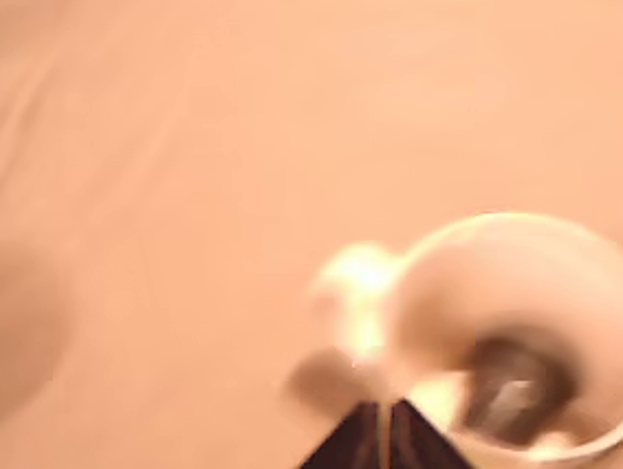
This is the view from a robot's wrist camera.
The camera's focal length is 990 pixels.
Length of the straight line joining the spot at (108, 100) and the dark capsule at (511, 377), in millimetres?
about 220 mm
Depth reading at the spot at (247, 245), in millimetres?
about 396 mm
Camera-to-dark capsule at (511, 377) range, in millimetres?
about 332 mm
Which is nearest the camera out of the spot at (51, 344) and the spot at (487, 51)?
the spot at (51, 344)
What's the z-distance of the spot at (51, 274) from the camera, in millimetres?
about 389 mm
